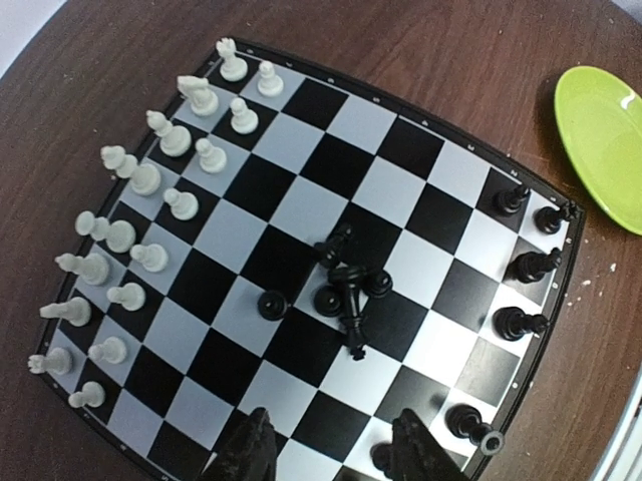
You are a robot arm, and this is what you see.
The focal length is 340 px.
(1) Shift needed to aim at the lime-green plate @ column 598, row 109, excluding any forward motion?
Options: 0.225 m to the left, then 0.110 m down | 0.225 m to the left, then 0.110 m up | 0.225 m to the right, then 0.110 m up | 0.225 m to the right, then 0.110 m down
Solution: 0.225 m to the right, then 0.110 m up
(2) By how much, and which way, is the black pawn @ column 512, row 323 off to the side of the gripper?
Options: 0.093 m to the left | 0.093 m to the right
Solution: 0.093 m to the right
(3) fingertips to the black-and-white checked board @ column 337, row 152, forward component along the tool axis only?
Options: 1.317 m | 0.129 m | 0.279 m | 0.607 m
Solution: 0.129 m
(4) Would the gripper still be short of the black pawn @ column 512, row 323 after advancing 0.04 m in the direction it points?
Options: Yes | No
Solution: Yes
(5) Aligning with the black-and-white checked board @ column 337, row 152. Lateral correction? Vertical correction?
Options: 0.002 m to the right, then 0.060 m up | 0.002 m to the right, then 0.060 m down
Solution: 0.002 m to the right, then 0.060 m up
